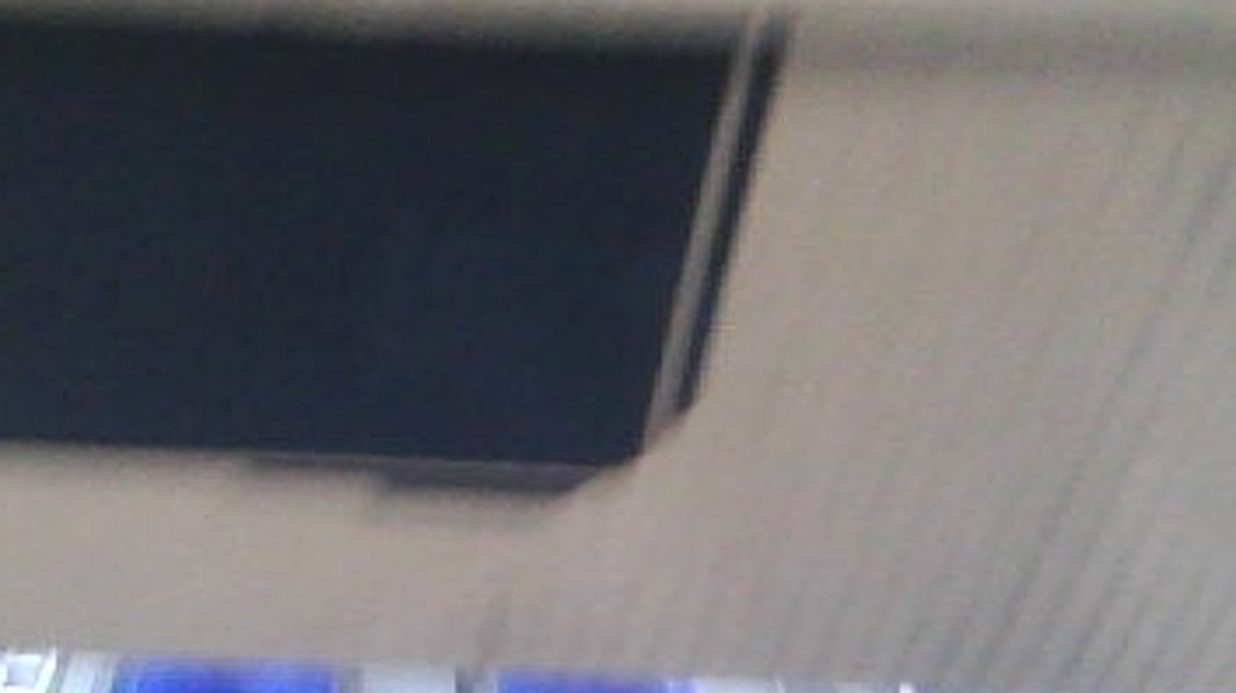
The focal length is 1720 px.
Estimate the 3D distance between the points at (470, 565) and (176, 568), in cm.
4.2
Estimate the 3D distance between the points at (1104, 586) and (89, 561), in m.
0.15
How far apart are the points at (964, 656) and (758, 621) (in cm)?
3.3
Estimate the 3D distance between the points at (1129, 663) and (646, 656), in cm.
7.4
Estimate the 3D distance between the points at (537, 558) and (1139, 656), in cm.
9.4
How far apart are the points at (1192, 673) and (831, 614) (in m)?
0.06
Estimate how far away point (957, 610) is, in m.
0.25
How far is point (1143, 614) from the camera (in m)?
0.26
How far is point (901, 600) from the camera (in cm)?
25.0
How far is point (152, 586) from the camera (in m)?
0.25
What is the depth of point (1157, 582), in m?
0.25
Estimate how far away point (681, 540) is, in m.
0.24
